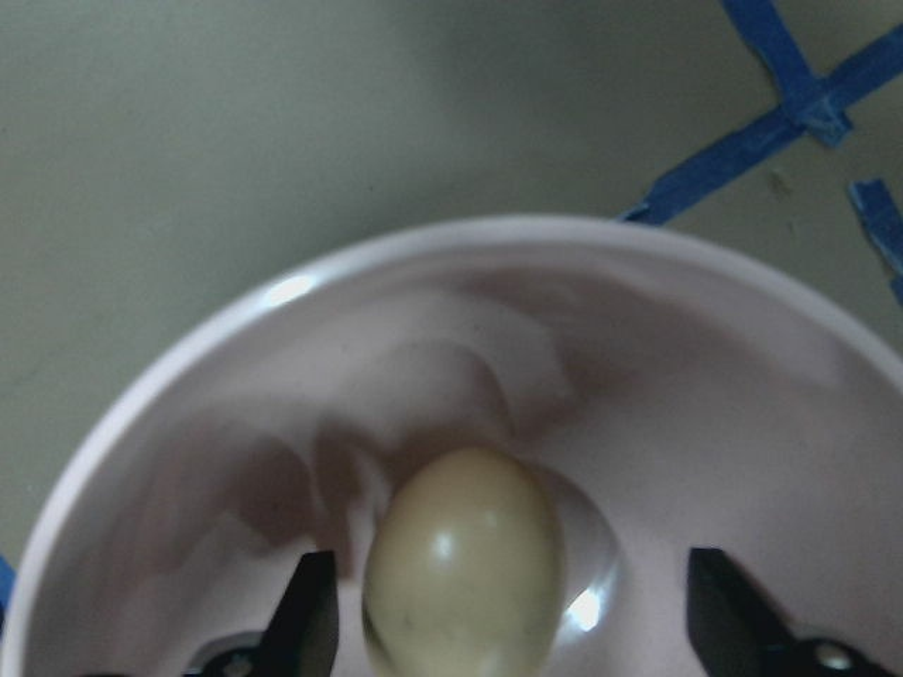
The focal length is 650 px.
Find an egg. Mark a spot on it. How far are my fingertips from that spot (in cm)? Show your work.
Where the fingertips would meet: pixel (505, 574), depth ≈ 16.0 cm
Egg: pixel (466, 563), depth ≈ 12.8 cm
Forward = object depth - fingertip depth = 12.8 - 16.0 = -3.2 cm
Right of the fingertips ≈ -1.0 cm
Down from the fingertips ≈ -1.4 cm
Straight-line distance = √(forward² + right² + down²) = √((-3.2)² + (-1.0)² + (-1.4)²) = 3.6 cm
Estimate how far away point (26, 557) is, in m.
0.17
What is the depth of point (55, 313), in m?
0.16
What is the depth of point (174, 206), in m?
0.16
